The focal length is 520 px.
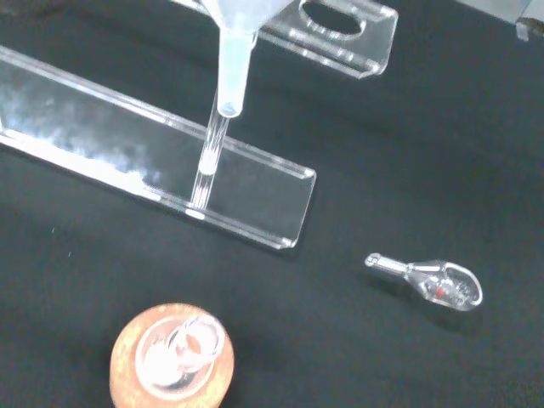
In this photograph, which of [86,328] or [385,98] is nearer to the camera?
[86,328]

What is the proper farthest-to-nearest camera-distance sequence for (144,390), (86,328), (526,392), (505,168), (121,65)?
(505,168), (121,65), (526,392), (86,328), (144,390)

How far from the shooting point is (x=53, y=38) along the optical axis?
53.6 cm

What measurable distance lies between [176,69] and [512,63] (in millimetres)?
496

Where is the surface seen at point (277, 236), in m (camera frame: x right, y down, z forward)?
(0.003, 0.028, 0.456)

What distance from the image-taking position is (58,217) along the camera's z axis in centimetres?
41.2

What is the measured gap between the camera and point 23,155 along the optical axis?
43.9 cm

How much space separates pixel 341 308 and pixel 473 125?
0.34 metres

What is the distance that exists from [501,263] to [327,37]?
1.012 ft

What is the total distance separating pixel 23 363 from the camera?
1.119 ft

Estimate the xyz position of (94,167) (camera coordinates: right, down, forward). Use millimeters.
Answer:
(-155, -32, 450)

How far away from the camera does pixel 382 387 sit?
1.301 ft

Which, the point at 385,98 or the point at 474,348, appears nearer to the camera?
the point at 474,348

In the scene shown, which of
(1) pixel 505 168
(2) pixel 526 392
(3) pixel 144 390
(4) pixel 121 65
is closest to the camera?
(3) pixel 144 390

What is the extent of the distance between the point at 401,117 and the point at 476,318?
9.98 inches

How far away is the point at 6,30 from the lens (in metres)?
0.53

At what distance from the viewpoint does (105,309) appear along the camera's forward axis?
37.7cm

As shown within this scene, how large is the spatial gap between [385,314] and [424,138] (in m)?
0.25

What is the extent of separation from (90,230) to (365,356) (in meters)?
0.24

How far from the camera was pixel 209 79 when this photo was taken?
0.56m

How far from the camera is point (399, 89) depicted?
2.115ft

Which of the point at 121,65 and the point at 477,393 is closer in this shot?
the point at 477,393

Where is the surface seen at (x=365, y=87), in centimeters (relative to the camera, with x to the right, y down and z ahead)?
(11.0, -14.1, 62.9)
